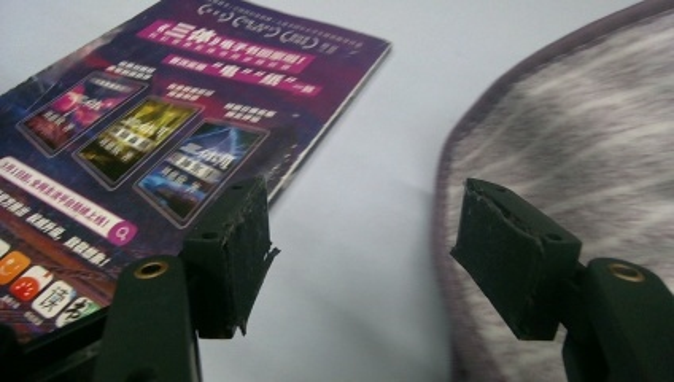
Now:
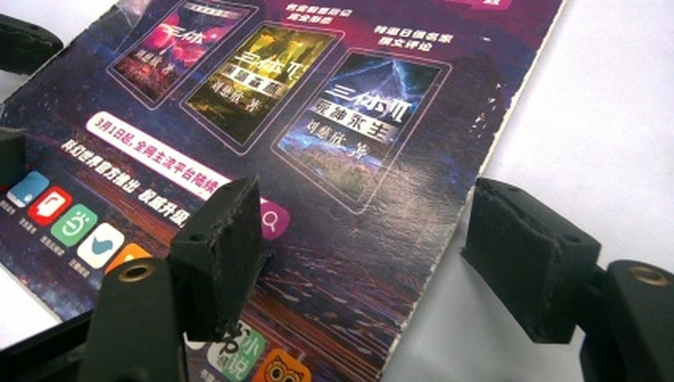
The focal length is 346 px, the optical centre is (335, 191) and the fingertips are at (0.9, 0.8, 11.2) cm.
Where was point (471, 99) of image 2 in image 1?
[274, 154]
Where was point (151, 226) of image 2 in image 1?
[33, 239]
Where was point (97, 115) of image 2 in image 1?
[3, 159]
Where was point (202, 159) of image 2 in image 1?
[82, 193]
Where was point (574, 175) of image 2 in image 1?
[332, 204]
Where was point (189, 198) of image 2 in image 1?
[66, 219]
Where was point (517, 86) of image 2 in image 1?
[305, 147]
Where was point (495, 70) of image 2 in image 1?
[295, 136]
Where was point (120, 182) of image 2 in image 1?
[13, 208]
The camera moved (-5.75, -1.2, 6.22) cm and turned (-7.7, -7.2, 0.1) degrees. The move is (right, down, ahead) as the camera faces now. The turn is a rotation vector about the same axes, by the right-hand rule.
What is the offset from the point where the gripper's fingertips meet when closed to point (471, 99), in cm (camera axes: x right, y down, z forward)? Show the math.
Same point in image 1: (274, 154)
Lens distortion: small
Corrected for the turn = (274, 154) rotated by (7.7, 7.2, -0.1) degrees = (317, 107)
Parallax in x = 317 - 471 = -154 px
Pixels from centre = 317 - 335 = -18 px
Depth = (focal length * move right - pixels from centre * move ahead) / parallax = (346 * (-5.75) - (-18) * 6.22) / (-154) = (-1989.5 - (-111.96)) / (-154) = -1877.54 / (-154) = 12.2 cm
Right of the camera = (x - centre x) * depth / focal length = (471 - 335) * 12.2 / 346 = 4.8 cm
Down from the camera = (y - centre y) * depth / focal length = (99 - 191) * 12.2 / 346 = -3.2 cm
Offset = (right, down, depth) - fingertips = (4.8, -3.2, 12.2) - (0.9, 0.8, 11.2) = (3.9, -4.0, 1.0) cm
Would closing now pinch that exact spot? no
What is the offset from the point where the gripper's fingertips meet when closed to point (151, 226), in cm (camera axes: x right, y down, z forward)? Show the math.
Same point in image 1: (33, 239)
Lens distortion: small
Corrected for the turn = (33, 239) rotated by (7.7, 7.2, -0.1) degrees = (105, 190)
Parallax in x = 105 - 151 = -46 px
Pixels from centre = 105 - 335 = -230 px
Depth = (focal length * move right - pixels from centre * move ahead) / parallax = (346 * (-5.75) - (-230) * 6.22) / (-46) = (-1989.5 - (-1430.6)) / (-46) = -558.9 / (-46) = 12.2 cm
Right of the camera = (x - centre x) * depth / focal length = (151 - 335) * 12.2 / 346 = -6.5 cm
Down from the camera = (y - centre y) * depth / focal length = (226 - 191) * 12.2 / 346 = 1.2 cm
Offset = (right, down, depth) - fingertips = (-6.5, 1.2, 12.2) - (0.9, 0.8, 11.2) = (-7.4, 0.4, 1.0) cm
Would closing now pinch that exact spot? no
